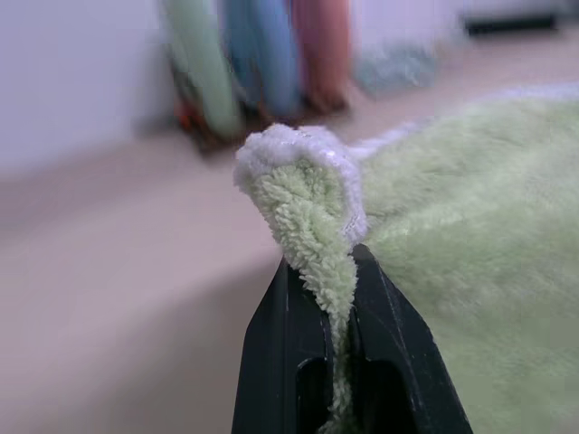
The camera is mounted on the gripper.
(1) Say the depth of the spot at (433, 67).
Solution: The camera is 23.3 in from the spot at (433, 67).
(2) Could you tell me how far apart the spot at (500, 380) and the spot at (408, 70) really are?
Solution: approx 21.2 in
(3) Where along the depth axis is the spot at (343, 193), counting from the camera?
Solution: Close to 3.0 in.
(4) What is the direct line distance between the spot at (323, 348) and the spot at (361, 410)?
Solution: About 0.6 in.
